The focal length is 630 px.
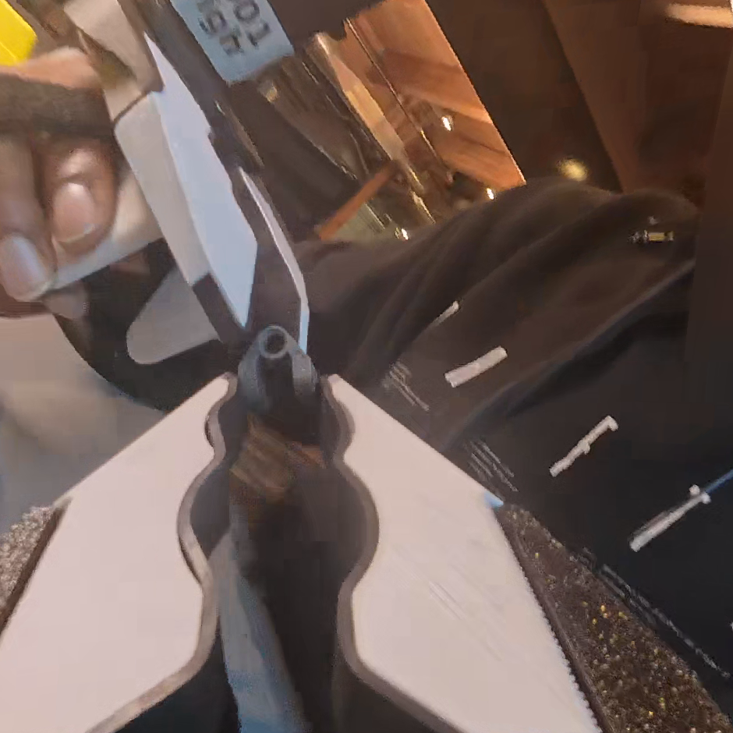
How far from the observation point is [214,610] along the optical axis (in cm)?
7.3

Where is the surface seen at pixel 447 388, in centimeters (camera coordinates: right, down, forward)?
(4.1, 1.7, 35.2)

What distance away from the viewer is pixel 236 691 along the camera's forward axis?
23.2 centimetres

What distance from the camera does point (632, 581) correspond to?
248mm

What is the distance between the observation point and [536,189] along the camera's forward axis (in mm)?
442

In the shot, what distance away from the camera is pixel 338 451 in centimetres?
11.5

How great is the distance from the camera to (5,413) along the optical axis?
25.2 cm

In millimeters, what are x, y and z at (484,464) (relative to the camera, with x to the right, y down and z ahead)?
(54, 51, 305)

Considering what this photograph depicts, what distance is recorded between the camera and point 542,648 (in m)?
0.073

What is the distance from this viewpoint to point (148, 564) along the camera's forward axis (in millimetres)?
79

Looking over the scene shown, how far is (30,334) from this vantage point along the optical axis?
333 mm
